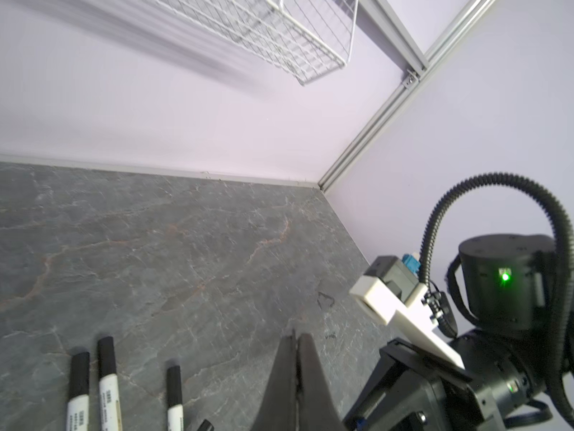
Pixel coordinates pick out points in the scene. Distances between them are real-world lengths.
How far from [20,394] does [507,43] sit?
91.7 cm

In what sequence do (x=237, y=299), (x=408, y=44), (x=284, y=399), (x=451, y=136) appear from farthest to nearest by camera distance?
1. (x=451, y=136)
2. (x=408, y=44)
3. (x=237, y=299)
4. (x=284, y=399)

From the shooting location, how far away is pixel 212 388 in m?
0.284

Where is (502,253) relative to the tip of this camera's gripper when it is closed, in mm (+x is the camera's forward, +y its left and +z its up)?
(91, -166, 22)

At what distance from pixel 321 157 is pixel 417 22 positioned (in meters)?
0.349

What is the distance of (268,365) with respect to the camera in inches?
13.26

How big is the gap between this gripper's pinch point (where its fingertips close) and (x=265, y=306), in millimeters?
310

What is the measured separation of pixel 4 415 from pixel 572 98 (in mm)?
899

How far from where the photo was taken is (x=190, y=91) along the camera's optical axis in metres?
0.383

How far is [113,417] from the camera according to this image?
0.716ft

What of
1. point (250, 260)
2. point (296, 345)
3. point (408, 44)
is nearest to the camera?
point (296, 345)

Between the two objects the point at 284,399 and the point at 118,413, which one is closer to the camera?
the point at 284,399

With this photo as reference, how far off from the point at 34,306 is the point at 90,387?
0.305ft

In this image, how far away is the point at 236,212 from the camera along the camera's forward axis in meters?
0.483

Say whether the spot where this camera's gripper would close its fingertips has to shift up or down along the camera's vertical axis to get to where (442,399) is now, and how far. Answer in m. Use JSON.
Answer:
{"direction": "down", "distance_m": 0.074}

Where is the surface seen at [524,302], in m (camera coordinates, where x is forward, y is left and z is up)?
(0.178, -0.177, -0.061)

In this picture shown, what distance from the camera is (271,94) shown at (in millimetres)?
464

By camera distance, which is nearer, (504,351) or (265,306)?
(504,351)

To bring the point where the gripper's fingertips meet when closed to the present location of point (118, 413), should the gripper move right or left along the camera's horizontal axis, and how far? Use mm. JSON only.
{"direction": "left", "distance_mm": 152}

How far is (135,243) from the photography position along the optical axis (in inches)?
13.16

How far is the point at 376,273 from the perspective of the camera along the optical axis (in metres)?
0.199

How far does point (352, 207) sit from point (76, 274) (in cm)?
66.1

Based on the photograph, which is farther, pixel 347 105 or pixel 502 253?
pixel 347 105

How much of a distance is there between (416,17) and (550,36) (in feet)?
0.895

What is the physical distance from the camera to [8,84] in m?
0.277

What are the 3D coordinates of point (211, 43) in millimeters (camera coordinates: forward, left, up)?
(352, 109, 234)

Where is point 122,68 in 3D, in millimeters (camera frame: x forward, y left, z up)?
(319, 215, 180)
